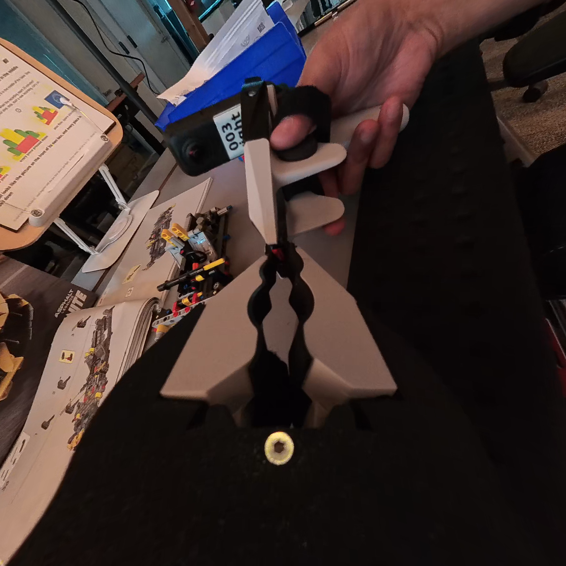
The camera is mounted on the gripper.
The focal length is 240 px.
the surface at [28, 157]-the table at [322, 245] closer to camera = the table at [322, 245]
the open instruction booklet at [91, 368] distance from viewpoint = 305 mm
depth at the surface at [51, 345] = 356 mm
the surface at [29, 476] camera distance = 271 mm
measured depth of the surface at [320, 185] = 195 mm
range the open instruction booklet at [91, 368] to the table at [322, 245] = 328 mm
